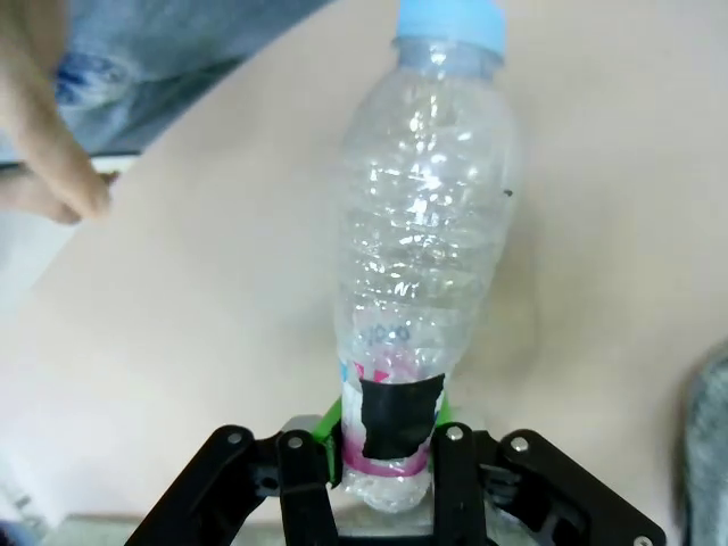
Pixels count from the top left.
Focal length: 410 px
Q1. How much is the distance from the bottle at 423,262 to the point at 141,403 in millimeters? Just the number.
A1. 281

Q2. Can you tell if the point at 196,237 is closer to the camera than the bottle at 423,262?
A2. No

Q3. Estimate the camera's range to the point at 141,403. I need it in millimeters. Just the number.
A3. 281

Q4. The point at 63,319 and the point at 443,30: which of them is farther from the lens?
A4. point at 63,319

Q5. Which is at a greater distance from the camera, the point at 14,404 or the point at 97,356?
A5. point at 14,404

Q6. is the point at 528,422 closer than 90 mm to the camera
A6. No

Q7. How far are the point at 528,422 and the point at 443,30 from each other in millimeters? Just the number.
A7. 190

